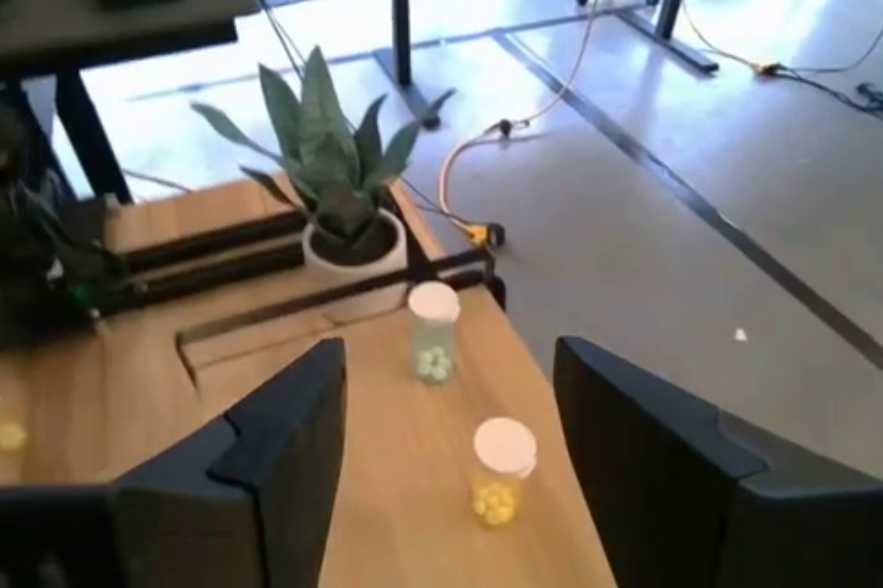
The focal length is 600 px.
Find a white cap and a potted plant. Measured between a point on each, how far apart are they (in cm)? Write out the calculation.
White cap: at (435, 304), depth ≈ 31.6 cm
Potted plant: at (341, 167), depth ≈ 50.4 cm
Offset in the image plane ≈ 12.3 cm
Depth offset = 50.4 - 31.6 = 18.8 cm
Distance = √(offset in the image plane² + depth offset²) = √(12.3² + 18.8²) = 22.5 cm
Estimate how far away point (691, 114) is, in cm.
243.1
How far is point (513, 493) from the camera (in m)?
0.273
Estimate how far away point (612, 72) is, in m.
2.710
